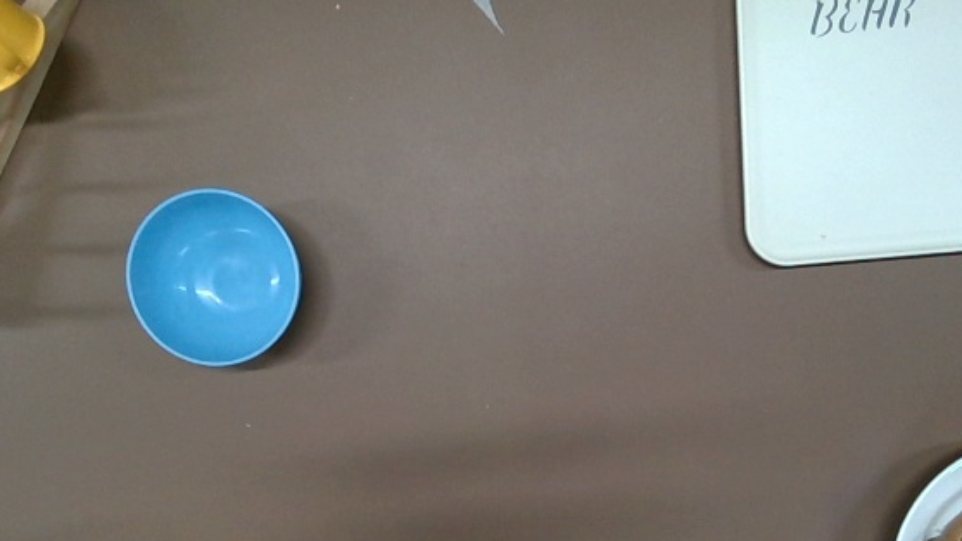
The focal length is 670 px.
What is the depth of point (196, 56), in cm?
53.7
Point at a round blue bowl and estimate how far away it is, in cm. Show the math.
Pixel: (213, 263)
Opposite edges: (213, 189), (213, 365)
Apparent size = 365 - 189 = 176 px
True size ≈ 13.5 cm
Distance = focal length * true size / apparent size = 670 * 13.5 / 176 = 51.4 cm
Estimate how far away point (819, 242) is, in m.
0.54
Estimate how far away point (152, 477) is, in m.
0.58
